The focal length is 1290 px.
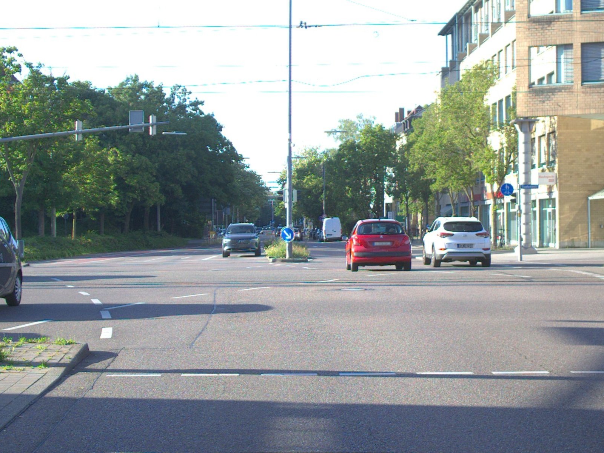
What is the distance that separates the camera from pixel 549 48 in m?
79.9

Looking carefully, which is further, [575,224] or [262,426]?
[575,224]

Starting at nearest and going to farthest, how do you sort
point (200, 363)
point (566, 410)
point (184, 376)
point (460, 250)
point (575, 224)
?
point (566, 410)
point (184, 376)
point (200, 363)
point (460, 250)
point (575, 224)

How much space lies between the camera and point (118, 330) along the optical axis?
16.4 m

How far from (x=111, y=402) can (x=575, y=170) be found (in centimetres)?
6669

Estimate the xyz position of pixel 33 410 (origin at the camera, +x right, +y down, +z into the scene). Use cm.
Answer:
(-203, 138, 975)

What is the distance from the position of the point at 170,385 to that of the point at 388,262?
24.5 metres

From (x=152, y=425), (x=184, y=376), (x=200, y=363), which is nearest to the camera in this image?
(x=152, y=425)

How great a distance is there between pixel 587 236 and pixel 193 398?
66353 millimetres

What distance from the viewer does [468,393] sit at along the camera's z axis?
420 inches

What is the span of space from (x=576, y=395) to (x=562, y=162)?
224ft

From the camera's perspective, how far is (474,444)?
27.6 ft

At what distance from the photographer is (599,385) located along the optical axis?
11.1 metres

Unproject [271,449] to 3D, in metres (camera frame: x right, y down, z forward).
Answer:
(-0.19, 1.40, 8.18)

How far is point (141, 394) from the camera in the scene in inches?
420

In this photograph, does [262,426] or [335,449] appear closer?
[335,449]

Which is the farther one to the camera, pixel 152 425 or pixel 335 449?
pixel 152 425

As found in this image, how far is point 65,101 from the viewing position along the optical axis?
76.9 metres

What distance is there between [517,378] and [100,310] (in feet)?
31.4

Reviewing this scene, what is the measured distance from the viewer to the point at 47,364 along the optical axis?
484 inches

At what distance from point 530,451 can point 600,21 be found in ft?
191

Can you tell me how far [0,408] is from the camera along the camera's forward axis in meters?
9.85

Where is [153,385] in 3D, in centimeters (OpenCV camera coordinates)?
(-129, 137, 1129)
